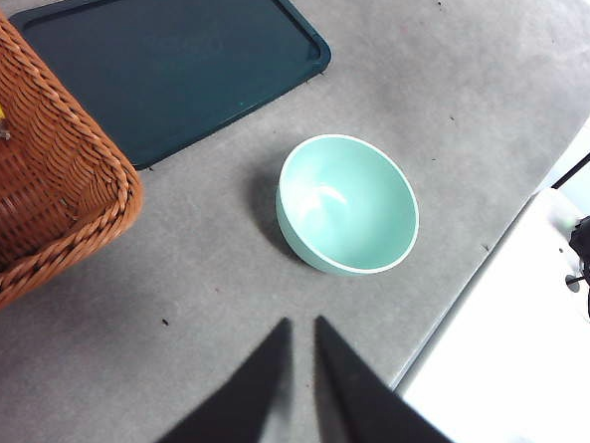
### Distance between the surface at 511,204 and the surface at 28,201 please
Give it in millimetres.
462 millimetres.

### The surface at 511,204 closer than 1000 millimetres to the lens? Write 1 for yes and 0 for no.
1

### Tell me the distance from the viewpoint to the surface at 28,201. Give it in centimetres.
31.1 centimetres.

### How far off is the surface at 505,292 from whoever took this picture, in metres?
0.443 metres.

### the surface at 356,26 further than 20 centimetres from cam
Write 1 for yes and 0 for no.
1

